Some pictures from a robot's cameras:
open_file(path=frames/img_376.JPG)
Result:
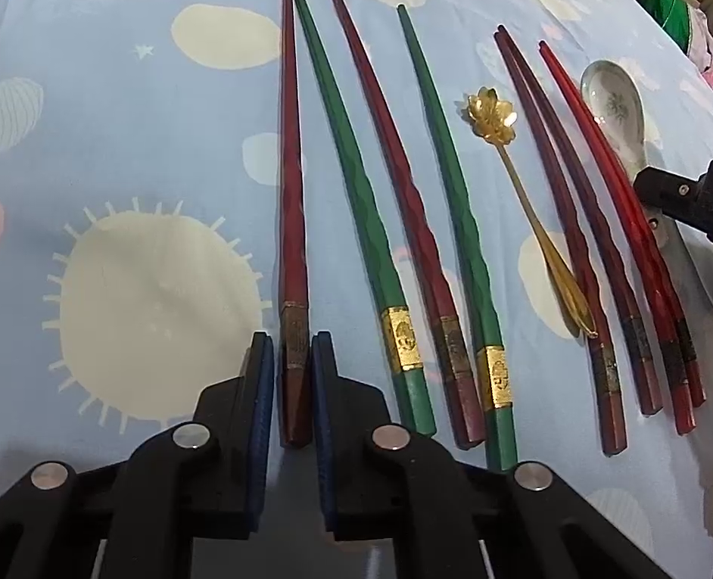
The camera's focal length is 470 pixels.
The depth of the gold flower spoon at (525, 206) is 18 cm.
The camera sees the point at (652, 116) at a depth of 27 cm.
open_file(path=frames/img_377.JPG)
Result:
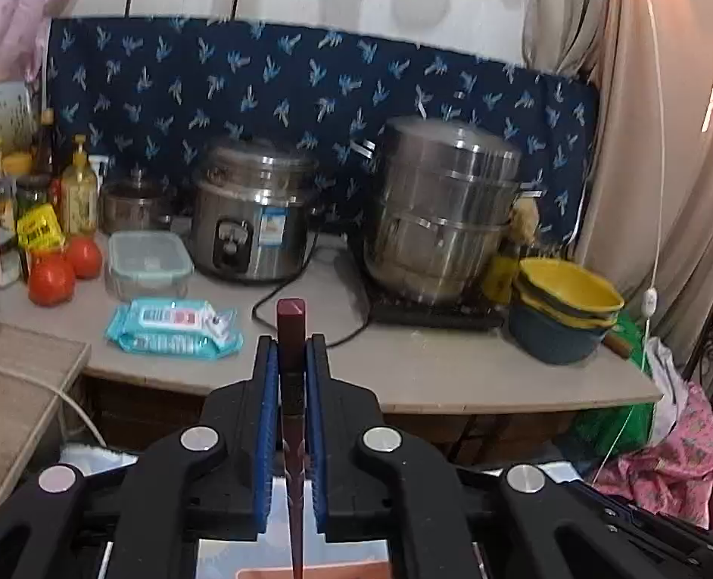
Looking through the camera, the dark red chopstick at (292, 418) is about 12 cm away.
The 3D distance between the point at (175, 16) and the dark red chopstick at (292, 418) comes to 108 cm.
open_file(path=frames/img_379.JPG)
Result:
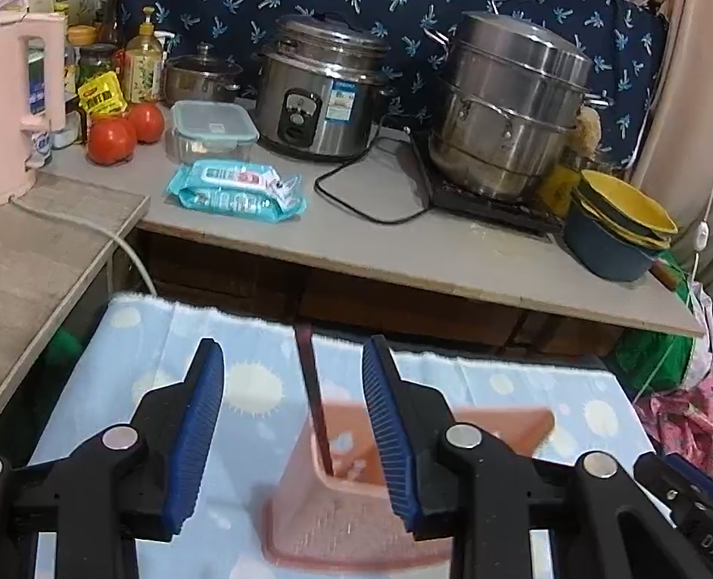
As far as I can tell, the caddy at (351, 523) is 27 cm from the camera.
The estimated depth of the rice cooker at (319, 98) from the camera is 79 cm.
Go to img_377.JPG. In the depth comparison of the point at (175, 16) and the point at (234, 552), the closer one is the point at (234, 552).
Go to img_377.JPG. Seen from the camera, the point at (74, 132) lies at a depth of 97 cm.
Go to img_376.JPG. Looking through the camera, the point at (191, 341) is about 12 cm away.
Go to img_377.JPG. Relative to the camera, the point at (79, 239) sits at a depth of 76 cm.
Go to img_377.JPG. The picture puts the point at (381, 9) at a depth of 104 cm.
